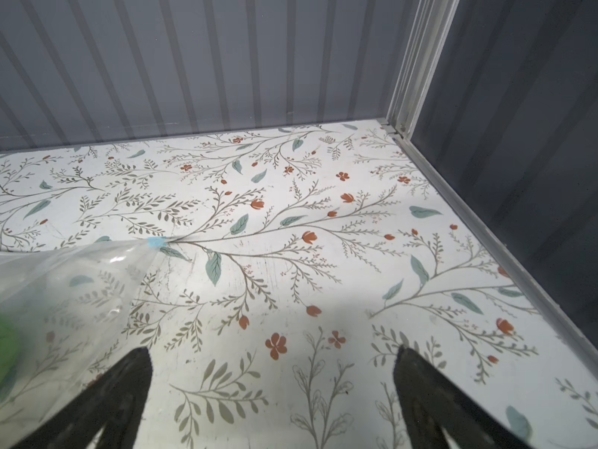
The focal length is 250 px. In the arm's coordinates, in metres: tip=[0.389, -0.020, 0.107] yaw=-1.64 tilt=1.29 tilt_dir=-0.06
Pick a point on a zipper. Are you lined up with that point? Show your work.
Zipper: at (156, 241)
Where the gripper would land, going straight down: (273, 421)
Error right in the image: about -0.120 m
Error up in the image: about 0.144 m
Image right, in the arm's axes = (cos(yaw), sin(yaw)) = (cos(-1.64), sin(-1.64)) = (-0.069, -0.998)
Image up, in the arm's axes = (-sin(yaw), cos(yaw)) = (0.998, -0.069)
Move = error right * image right + error up * image up = -0.120 * (-0.069, -0.998) + 0.144 * (0.998, -0.069) = (0.152, 0.110) m
Goal = tip + move = (0.389, -0.020) + (0.152, 0.110) = (0.541, 0.090) m
Length of the move = sqrt(0.152^2 + 0.110^2) = 0.188 m
Lined up (within 0.02 m)? 0.188 >= 0.02, so no
